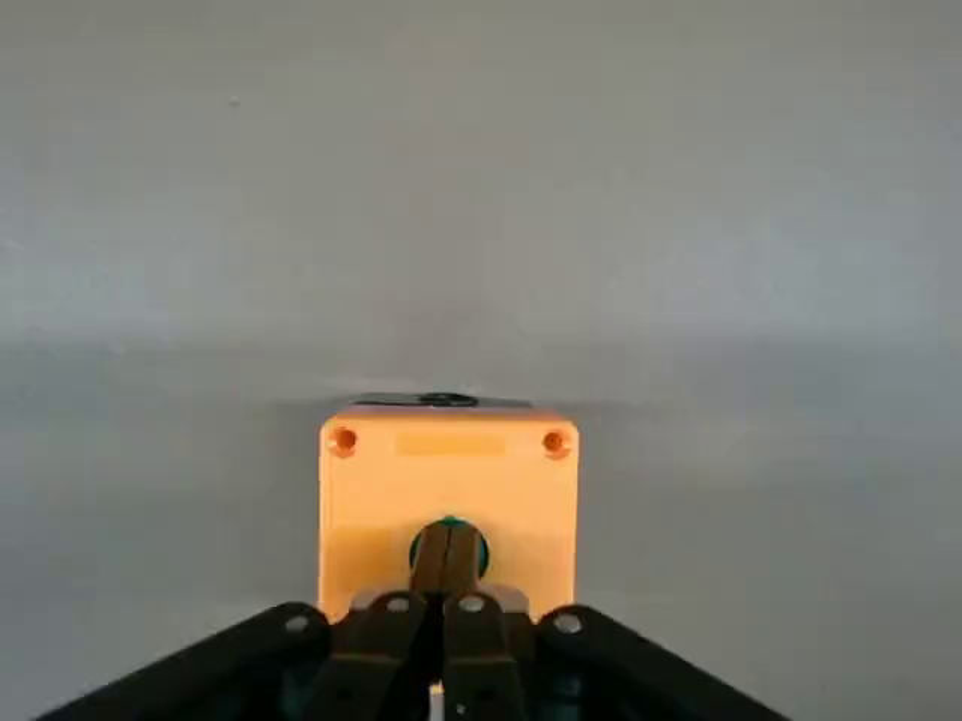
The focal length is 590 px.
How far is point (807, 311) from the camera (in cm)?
23.9
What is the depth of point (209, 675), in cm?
8.9
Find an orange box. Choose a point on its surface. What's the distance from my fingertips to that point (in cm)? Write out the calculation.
Where the fingertips would meet: pixel (452, 558), depth ~ 15.6 cm
Orange box: pixel (406, 464), depth ~ 16.5 cm
Ahead = object depth - fingertip depth = 16.5 - 15.6 = 0.9 cm
Right of the fingertips ~ -1.4 cm
Down from the fingertips ~ -2.3 cm
Total distance = sqrt(ahead**2 + right**2 + down**2) = sqrt(0.9**2 + (-1.4)**2 + (-2.3)**2) = 2.8 cm
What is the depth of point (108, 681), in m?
0.230
